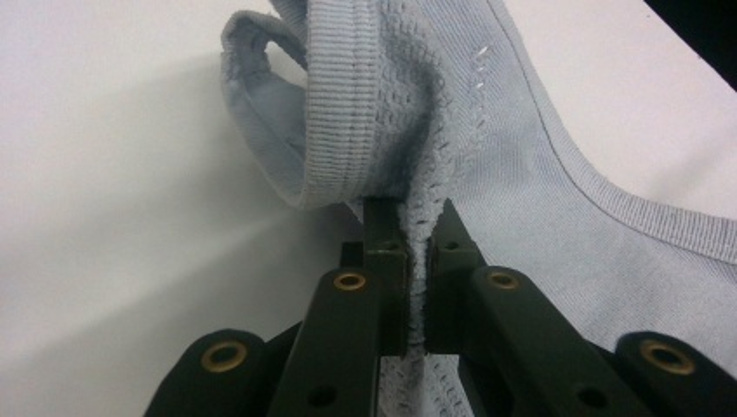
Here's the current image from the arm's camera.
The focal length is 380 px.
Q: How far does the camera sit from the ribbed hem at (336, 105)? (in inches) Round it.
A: It's 3 inches away.
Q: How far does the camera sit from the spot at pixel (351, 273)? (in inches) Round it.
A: It's 3 inches away.
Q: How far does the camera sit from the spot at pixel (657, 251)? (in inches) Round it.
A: It's 9 inches away.
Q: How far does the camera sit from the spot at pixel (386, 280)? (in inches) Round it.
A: It's 3 inches away.
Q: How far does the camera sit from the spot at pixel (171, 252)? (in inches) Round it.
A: It's 6 inches away.
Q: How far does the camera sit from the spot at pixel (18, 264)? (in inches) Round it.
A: It's 5 inches away.
